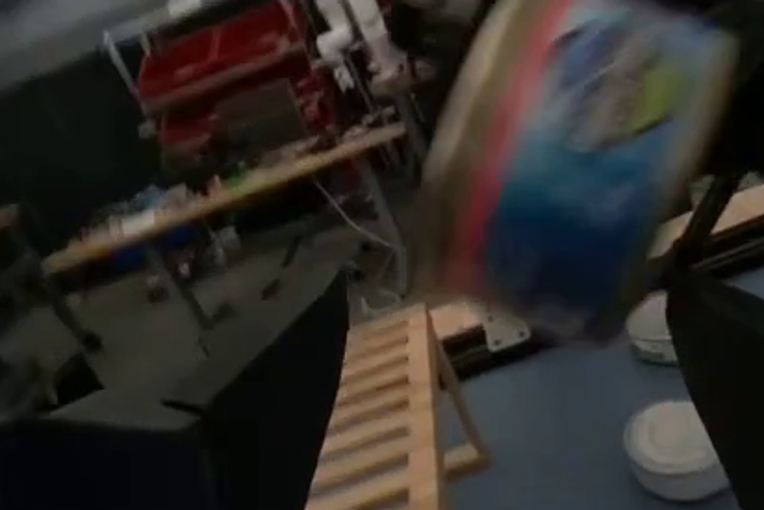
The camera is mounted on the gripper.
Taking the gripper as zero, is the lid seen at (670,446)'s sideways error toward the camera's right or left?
right

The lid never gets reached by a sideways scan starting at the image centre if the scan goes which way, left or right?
left

